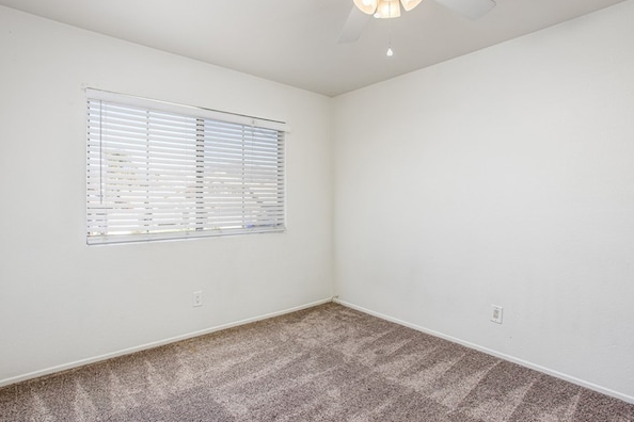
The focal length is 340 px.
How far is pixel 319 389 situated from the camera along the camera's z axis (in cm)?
211

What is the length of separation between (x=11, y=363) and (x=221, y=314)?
4.71ft

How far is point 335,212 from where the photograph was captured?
390cm

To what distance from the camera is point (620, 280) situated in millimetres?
2087

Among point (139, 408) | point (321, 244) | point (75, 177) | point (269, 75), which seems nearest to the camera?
point (139, 408)

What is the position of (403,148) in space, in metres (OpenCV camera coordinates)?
(0.82, -0.59, 3.22)

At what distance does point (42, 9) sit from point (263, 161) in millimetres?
1881

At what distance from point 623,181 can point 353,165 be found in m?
2.19

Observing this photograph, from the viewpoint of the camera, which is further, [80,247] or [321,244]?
[321,244]

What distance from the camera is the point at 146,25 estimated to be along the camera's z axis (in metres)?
2.25

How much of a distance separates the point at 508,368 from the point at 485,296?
514 mm

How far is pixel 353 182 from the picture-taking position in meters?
3.70

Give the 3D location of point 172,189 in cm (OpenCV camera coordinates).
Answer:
(-118, -18, 272)

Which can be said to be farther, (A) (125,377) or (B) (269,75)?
(B) (269,75)

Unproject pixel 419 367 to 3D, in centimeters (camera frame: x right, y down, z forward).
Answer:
(74, 112, 242)

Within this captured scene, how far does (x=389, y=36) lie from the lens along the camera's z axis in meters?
2.43

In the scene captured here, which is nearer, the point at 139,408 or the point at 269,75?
the point at 139,408

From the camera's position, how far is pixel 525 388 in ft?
7.11

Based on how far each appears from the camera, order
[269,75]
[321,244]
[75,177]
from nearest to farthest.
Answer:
[75,177]
[269,75]
[321,244]

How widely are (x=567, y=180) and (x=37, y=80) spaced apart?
353 centimetres

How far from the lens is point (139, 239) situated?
2.57m

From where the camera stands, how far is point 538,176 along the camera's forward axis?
2.40 meters

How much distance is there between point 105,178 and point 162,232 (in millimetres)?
581
